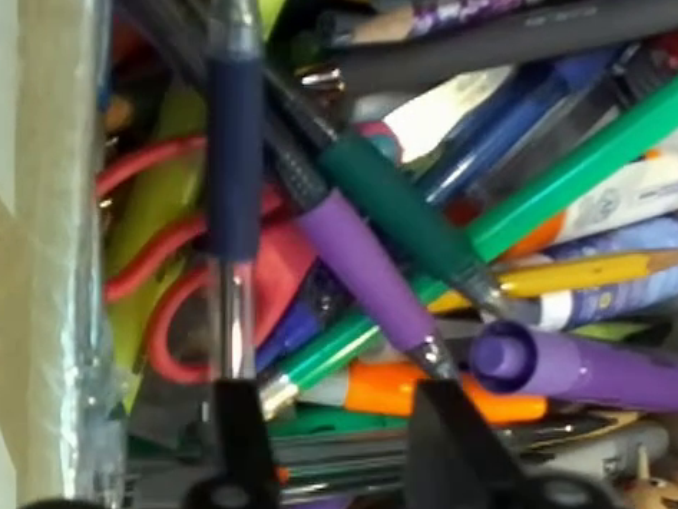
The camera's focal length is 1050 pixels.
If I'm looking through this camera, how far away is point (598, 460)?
12.1 inches
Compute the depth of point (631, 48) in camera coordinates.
9.8 inches
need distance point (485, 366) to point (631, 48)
3.0 inches
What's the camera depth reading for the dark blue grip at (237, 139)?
7.6 inches
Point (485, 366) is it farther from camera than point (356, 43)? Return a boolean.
true
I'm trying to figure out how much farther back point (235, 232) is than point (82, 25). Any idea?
1.8 inches
